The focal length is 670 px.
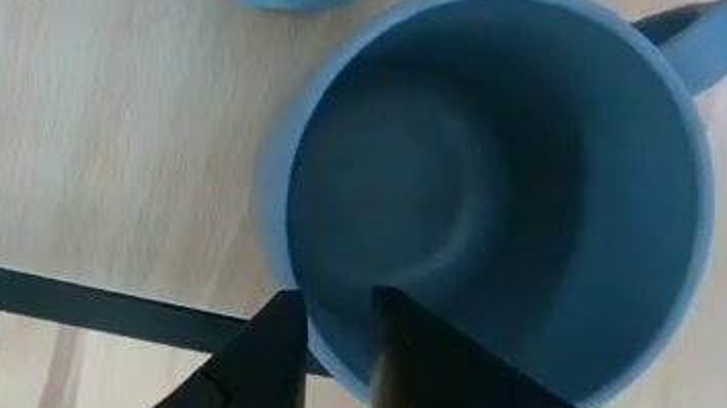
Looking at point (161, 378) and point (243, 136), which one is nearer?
point (243, 136)

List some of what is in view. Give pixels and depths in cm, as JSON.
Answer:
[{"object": "grey-blue mug", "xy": [498, 195], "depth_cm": 19.8}]

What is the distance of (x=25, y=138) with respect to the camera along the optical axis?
0.188 m

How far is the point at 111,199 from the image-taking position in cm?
19.6

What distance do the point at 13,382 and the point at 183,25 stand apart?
234 mm

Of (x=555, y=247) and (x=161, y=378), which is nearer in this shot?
(x=555, y=247)

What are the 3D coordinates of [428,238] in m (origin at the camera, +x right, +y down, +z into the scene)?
(0.018, 0.010, 0.203)

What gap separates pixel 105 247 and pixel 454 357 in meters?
0.148

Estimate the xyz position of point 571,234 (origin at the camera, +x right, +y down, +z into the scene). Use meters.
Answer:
(0.051, 0.008, 0.173)

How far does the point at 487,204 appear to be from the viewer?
199 mm

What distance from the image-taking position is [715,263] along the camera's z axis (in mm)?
418

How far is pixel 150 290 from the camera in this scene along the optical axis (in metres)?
0.201

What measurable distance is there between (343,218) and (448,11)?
82 mm

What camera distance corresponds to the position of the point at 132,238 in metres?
0.198

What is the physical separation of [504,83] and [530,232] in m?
0.042

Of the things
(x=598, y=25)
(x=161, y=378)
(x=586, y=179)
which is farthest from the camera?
(x=161, y=378)

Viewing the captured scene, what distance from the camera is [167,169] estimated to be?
0.200 metres

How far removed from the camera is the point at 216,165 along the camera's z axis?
0.203 meters
